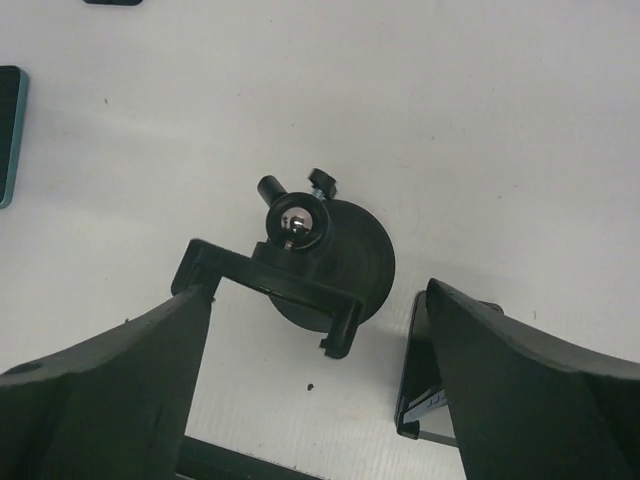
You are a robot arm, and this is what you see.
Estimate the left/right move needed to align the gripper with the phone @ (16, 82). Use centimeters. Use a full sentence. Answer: The lateral offset of the phone @ (16, 82) from the gripper fingertips is 30.3 centimetres left.
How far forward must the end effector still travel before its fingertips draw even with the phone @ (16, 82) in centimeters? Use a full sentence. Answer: The approach-axis offset between the TCP and the phone @ (16, 82) is 28.9 centimetres.
